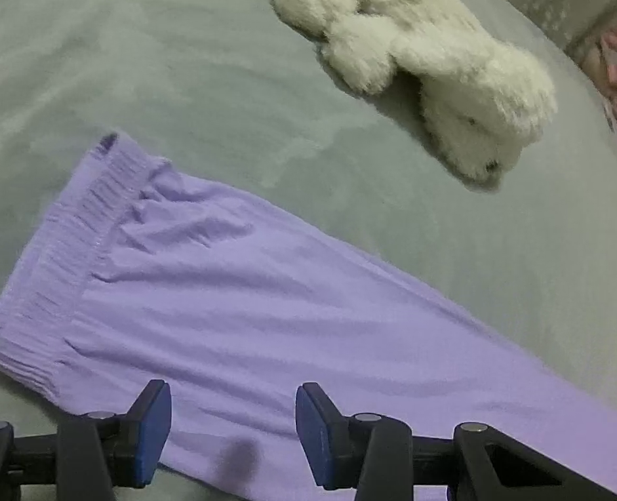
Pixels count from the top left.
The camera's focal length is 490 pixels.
<question>How far does the camera sit from point (470, 408)? I need it in cm.</question>
<answer>27.3 centimeters</answer>
<question>Is point (279, 151) further away from the camera than point (271, 34)?</question>
<answer>no</answer>
<question>What's the depth of point (171, 141) in this frame? I need it in cm.</question>
<answer>25.9 centimeters</answer>
<question>what depth is point (265, 64) at
I need it in cm.</question>
<answer>34.4 centimeters</answer>
<question>Depth to point (396, 258), please. I need it in cm.</question>
<answer>31.0 centimeters</answer>
<question>If you measured straight from point (470, 408) to point (279, 151) with a ruler, what would you get? I need it in cm.</question>
<answer>19.6 centimeters</answer>
